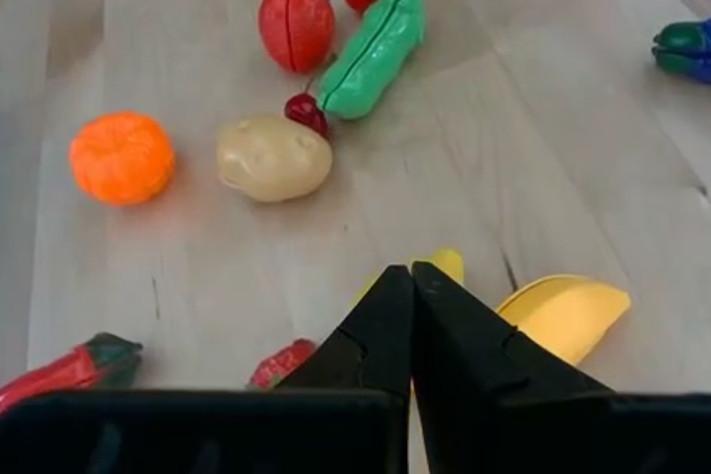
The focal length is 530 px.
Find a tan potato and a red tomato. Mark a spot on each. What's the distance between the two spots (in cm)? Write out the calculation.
Tan potato: at (271, 159), depth ~ 24.2 cm
Red tomato: at (296, 26), depth ~ 28.2 cm
Offset across the image ~ 7.5 cm
Depth offset = 28.2 - 24.2 = 4.0 cm
Total distance = sqrt(offset across the image**2 + depth offset**2) = sqrt(7.5**2 + 4.0**2) = 8.5 cm
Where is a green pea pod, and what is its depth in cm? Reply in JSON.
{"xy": [369, 52], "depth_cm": 26.3}
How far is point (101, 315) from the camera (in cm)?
26.4
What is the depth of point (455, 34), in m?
0.291
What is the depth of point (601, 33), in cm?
26.7
